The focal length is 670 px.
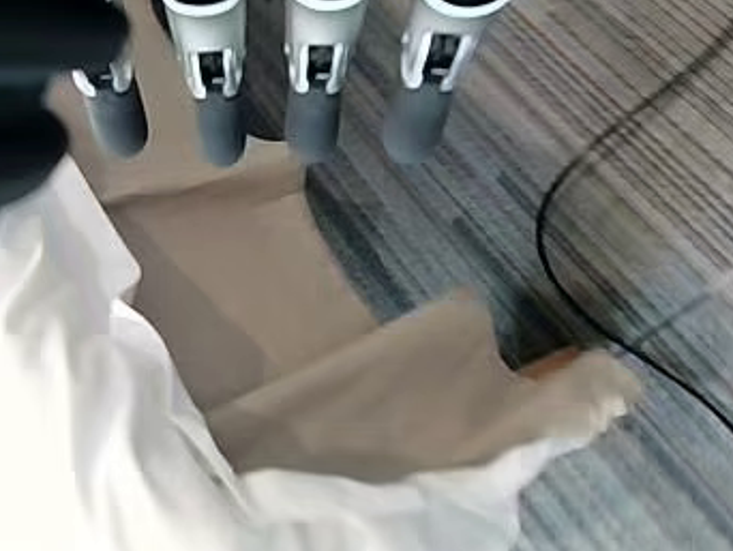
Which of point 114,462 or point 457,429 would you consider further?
point 457,429

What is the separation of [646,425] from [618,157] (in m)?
0.26

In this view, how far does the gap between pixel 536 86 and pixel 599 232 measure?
0.16 metres

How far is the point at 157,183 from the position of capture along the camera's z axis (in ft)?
1.69

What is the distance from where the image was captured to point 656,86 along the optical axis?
68.3 cm

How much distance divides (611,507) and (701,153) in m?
0.35

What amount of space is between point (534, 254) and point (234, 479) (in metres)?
0.47

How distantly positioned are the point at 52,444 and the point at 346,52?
11.53 inches

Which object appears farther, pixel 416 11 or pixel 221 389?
pixel 221 389

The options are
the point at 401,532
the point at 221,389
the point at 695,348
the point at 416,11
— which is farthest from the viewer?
the point at 695,348

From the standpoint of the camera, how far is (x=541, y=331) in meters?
0.77

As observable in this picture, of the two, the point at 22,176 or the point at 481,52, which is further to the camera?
the point at 481,52

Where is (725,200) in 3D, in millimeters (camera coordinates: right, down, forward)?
(300, -66, 669)

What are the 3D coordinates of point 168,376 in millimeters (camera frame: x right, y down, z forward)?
(-118, 61, 392)

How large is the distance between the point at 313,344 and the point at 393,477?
0.11 meters

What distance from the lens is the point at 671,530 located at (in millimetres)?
723

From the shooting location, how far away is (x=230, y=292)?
51.8 cm

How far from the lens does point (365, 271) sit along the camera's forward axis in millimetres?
873

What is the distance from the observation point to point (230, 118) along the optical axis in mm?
158

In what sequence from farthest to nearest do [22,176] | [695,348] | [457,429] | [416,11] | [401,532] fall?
[695,348], [457,429], [401,532], [416,11], [22,176]

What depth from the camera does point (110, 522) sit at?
1.119 ft

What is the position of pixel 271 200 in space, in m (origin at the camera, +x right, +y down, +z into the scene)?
(-0.082, -0.065, 0.579)

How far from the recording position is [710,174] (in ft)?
2.21
